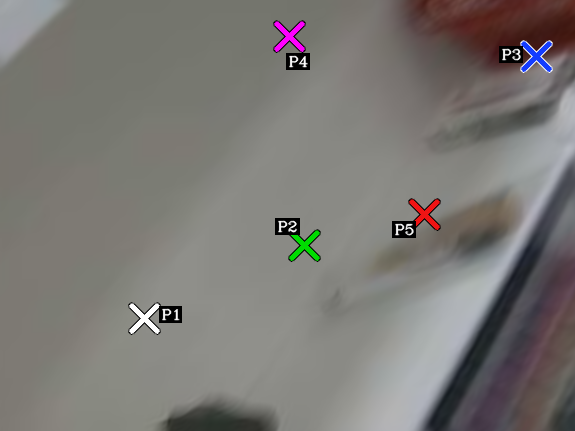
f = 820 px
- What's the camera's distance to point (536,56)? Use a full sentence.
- Measured from the camera, point (536,56) is 772 mm away.
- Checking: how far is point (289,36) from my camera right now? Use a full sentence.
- The z-distance from the camera to point (289,36) is 738 mm.
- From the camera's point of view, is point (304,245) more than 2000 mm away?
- No.
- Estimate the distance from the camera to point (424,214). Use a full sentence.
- The camera's distance to point (424,214) comes out to 672 mm.
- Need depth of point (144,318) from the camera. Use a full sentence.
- Point (144,318) appears at a camera distance of 617 mm.
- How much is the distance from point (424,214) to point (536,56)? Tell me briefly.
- Straight-line distance, point (424,214) to point (536,56): 207 mm.
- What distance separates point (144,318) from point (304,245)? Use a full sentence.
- In the real scene, point (144,318) and point (304,245) are separated by 171 mm, point to point.
